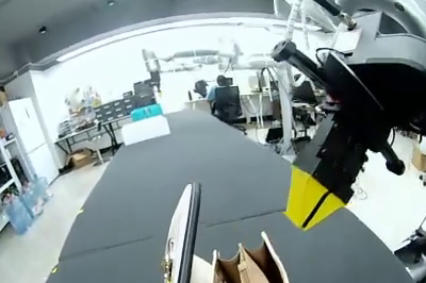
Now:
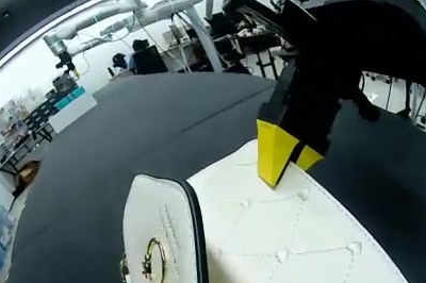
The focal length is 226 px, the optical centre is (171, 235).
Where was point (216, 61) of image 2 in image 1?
[288, 124]
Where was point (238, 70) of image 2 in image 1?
[305, 140]
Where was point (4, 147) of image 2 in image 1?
[67, 125]
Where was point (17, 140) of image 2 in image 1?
[81, 124]
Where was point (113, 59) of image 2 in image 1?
[195, 84]
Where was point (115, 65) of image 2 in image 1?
[195, 90]
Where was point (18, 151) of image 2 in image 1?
[79, 134]
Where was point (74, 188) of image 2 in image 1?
[133, 224]
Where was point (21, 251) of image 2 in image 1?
[72, 255]
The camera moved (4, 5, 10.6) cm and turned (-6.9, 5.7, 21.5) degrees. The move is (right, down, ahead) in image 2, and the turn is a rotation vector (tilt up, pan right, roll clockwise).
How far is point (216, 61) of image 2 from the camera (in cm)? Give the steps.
In image 1: (288, 124)
Lens distortion: too large to triangulate
Estimated depth ≈ 164.8 cm
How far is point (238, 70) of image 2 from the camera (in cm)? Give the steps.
In image 1: (305, 140)
Lens distortion: too large to triangulate
Estimated depth ≈ 163.2 cm
